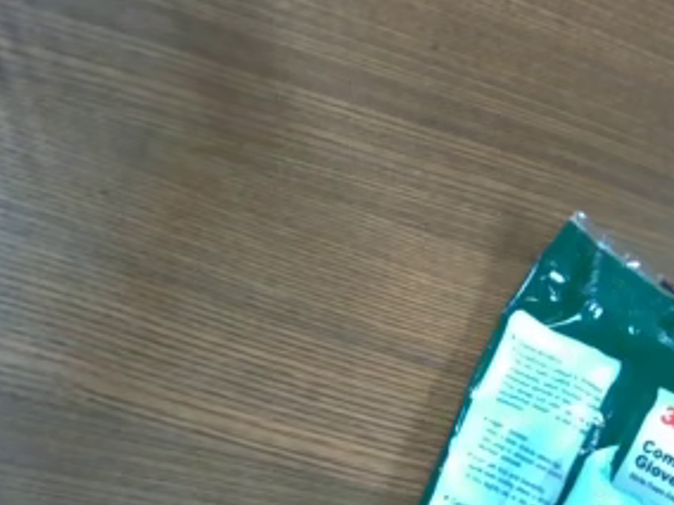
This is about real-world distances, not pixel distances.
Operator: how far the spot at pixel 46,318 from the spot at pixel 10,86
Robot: The distance separating the spot at pixel 46,318 and the spot at pixel 10,86 is roughly 8.3 cm.
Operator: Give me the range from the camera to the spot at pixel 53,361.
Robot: Measured from the camera, the spot at pixel 53,361 is 28.0 cm away.
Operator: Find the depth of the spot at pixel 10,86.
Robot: The depth at the spot at pixel 10,86 is 28.9 cm.
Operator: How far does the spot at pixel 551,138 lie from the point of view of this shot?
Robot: The spot at pixel 551,138 lies at roughly 32.2 cm from the camera.
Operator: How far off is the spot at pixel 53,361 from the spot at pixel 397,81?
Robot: Between the spot at pixel 397,81 and the spot at pixel 53,361, the distance is 16.7 cm.
